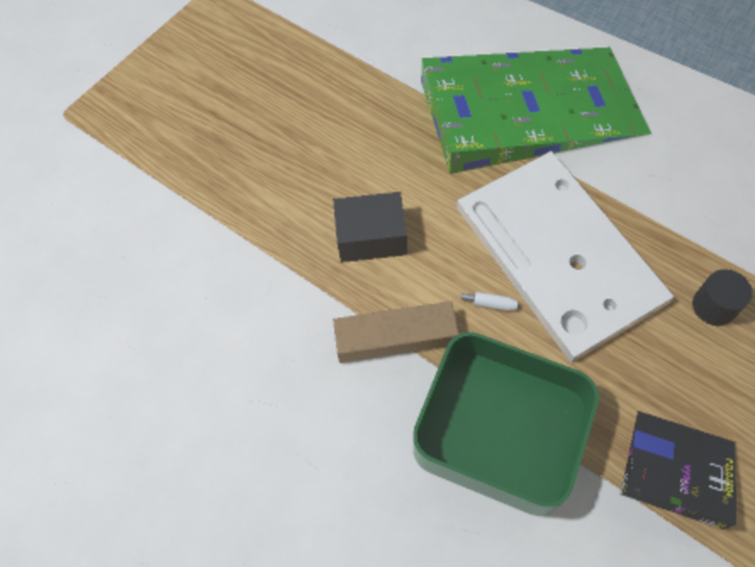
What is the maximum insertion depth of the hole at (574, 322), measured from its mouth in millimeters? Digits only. 11
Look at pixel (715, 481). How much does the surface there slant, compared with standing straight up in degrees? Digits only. 70
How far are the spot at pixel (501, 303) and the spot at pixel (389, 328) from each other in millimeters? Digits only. 89
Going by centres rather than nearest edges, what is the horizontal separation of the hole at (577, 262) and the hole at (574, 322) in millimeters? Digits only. 51
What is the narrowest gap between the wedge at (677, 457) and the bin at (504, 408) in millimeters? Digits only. 33
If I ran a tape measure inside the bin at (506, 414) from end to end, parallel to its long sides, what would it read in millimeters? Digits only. 104
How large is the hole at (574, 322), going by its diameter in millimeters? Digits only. 20
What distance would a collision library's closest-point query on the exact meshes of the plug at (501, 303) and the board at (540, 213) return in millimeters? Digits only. 7
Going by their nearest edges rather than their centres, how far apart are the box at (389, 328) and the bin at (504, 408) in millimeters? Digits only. 5
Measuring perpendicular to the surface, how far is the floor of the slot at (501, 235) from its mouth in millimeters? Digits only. 6
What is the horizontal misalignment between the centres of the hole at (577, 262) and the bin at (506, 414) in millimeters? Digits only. 143
